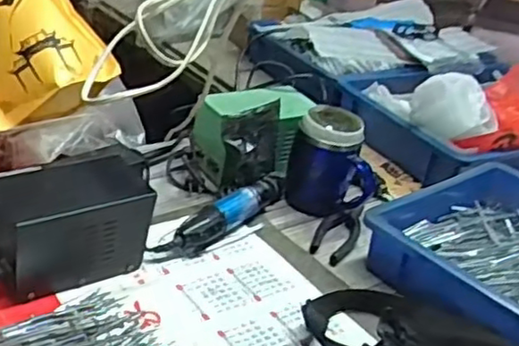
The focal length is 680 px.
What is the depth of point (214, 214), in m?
0.84
